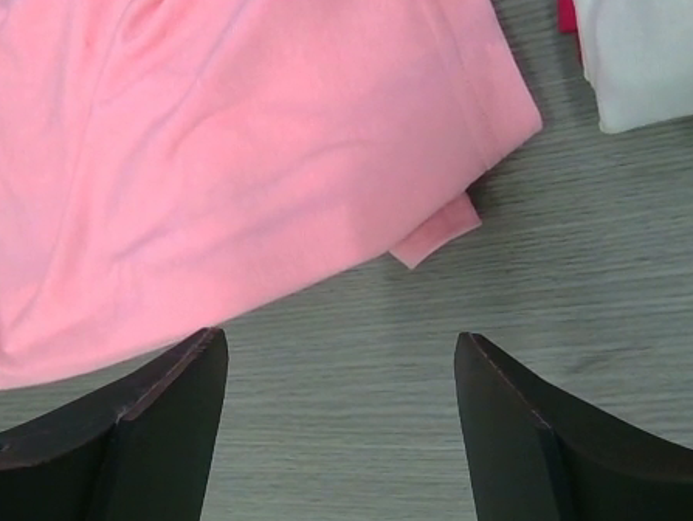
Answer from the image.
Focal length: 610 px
Question: The light pink t-shirt at (x=160, y=135) or the white t-shirt at (x=656, y=27), farther from camera?
Answer: the light pink t-shirt

Question: Need to know how much deeper the spot at pixel (x=138, y=81) is than the spot at pixel (x=611, y=386).
Answer: ~48 mm

Question: Determine whether the spot at pixel (x=261, y=220) is positioned at a distance of less than 600 mm from the camera.
Answer: yes

Question: closer to camera: the spot at pixel (x=295, y=216) or the spot at pixel (x=64, y=13)?
Answer: the spot at pixel (x=295, y=216)

Question: Tell me the distance between the camera and the spot at pixel (x=171, y=179).
Answer: ~276 mm

Question: What is the depth value of the spot at pixel (x=346, y=413)?
Answer: ~269 mm

